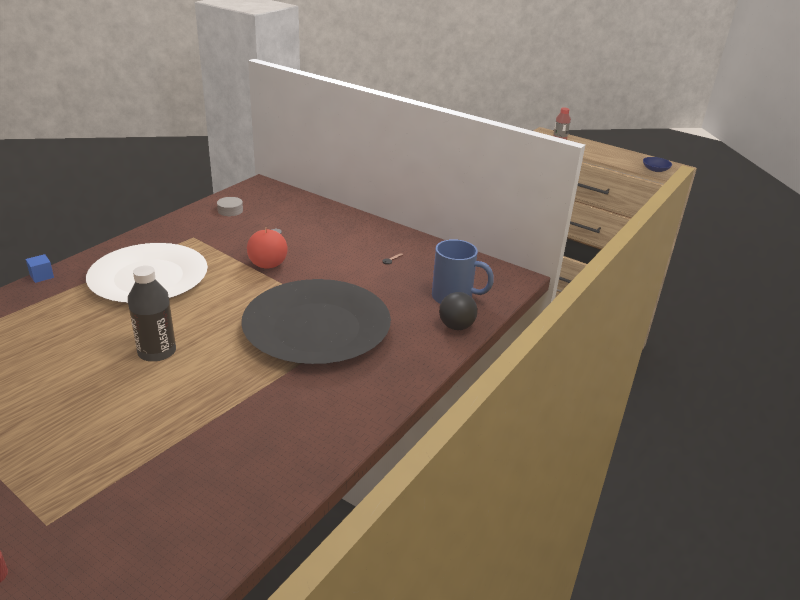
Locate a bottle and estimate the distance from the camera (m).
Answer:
(151, 316), 1.077 m

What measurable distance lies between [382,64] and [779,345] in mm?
2758

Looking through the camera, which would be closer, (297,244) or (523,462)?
(523,462)

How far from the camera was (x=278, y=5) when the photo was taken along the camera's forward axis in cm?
298.7

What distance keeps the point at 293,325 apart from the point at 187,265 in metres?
0.276

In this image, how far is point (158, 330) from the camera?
109.5cm

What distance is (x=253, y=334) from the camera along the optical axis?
1.163 meters

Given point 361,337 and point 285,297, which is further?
point 285,297

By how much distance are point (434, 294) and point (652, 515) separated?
1255 millimetres

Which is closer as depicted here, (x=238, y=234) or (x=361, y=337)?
(x=361, y=337)

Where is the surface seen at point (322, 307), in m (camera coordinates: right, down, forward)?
(-0.134, 0.013, 1.261)

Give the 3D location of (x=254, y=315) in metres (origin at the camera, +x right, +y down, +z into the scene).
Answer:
(-0.242, 0.026, 1.210)

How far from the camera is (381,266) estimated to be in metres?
1.397

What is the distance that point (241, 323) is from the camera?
1179 millimetres

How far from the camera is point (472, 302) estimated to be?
120.4 centimetres

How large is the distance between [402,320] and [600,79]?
4013 mm

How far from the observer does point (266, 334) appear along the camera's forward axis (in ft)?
3.868

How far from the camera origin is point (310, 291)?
4.220ft

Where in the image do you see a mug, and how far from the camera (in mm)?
(457, 270), 1251 mm
